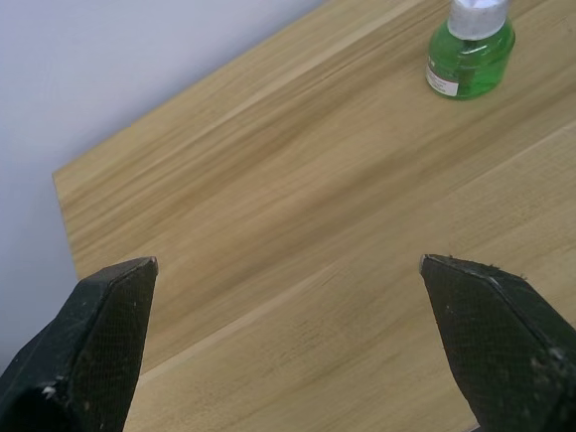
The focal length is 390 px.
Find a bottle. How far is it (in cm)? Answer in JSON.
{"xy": [471, 47], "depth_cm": 21.3}
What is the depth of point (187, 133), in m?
0.322
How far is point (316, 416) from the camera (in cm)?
20.9
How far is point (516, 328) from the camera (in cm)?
6.6
